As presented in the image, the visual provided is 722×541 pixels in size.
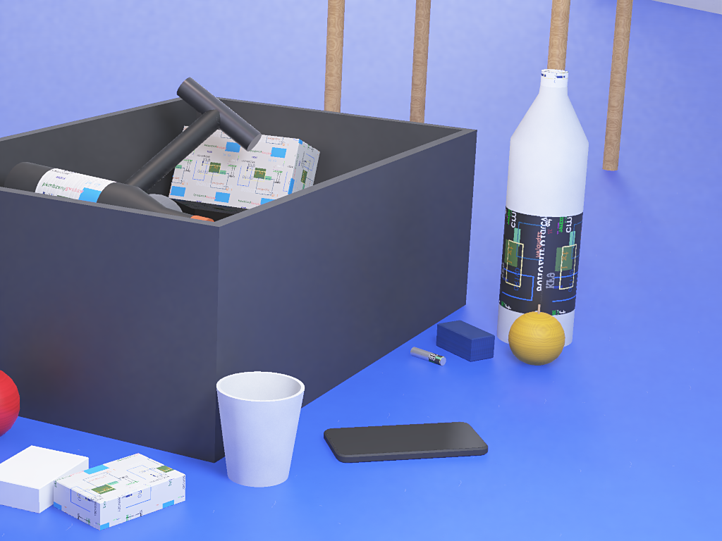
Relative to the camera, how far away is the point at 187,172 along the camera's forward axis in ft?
6.333

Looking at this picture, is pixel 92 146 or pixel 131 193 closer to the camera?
pixel 131 193

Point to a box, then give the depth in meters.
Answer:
[242,172], 1.899 meters

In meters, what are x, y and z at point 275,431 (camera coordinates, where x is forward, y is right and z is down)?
(1.334, -0.074, 0.139)

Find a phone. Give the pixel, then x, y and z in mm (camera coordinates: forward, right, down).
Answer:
(405, 442), at (1447, 41, 160)

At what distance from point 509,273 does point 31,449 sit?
0.631 m

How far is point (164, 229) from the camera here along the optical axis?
136.6 centimetres

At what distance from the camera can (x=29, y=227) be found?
4.698ft

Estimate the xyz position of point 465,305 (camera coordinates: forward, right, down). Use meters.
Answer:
(1.919, 0.130, 0.043)

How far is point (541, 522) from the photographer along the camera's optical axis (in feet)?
4.287

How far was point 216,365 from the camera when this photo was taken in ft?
4.509

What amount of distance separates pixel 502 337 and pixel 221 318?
50.7 cm

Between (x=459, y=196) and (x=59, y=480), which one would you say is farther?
(x=459, y=196)

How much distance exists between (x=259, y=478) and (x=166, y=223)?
0.781 feet

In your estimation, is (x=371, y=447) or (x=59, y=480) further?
(x=371, y=447)

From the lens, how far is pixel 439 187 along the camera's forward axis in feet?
5.851

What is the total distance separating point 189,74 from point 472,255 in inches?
66.52

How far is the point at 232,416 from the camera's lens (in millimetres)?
1333

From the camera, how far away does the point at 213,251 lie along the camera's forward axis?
4.425 feet
